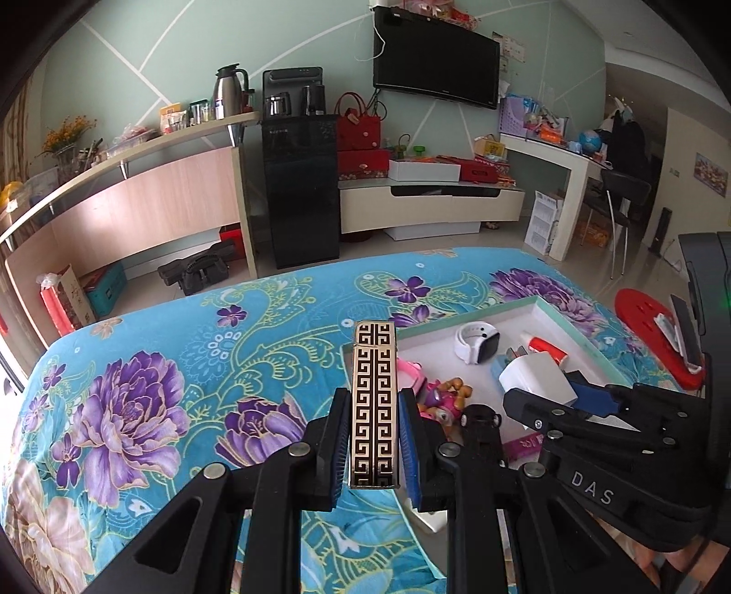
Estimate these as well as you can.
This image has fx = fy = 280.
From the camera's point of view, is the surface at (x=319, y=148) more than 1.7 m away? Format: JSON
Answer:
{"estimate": false}
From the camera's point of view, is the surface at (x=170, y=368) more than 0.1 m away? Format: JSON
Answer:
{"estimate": true}
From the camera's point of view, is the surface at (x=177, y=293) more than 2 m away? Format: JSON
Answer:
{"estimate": false}
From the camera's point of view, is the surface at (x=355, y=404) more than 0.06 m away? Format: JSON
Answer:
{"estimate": true}
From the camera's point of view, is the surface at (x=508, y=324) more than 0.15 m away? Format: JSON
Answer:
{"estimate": true}
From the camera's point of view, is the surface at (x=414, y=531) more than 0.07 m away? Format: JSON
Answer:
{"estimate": true}
